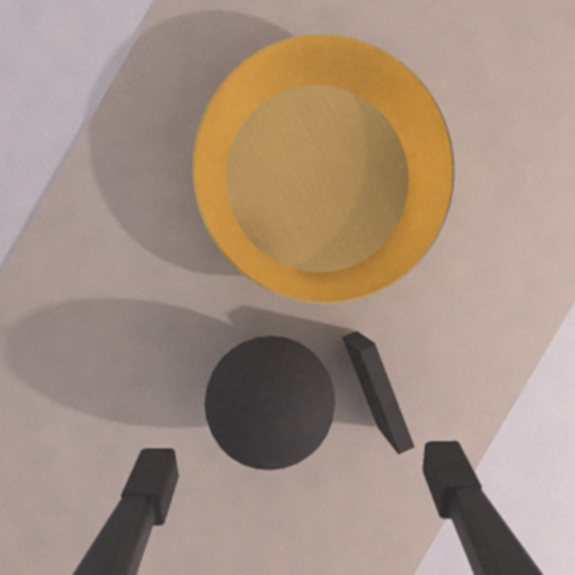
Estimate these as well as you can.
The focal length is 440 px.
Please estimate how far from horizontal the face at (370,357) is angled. 0°
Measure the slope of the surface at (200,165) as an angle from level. 62°
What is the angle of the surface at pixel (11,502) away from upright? 90°
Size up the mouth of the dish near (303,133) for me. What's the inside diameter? 11 centimeters
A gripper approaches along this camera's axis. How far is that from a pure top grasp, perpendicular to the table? 7°
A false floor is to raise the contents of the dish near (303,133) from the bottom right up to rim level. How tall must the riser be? 2 centimeters
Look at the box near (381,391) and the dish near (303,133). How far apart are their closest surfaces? 2 centimeters
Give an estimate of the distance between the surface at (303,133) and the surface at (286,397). 12 centimeters
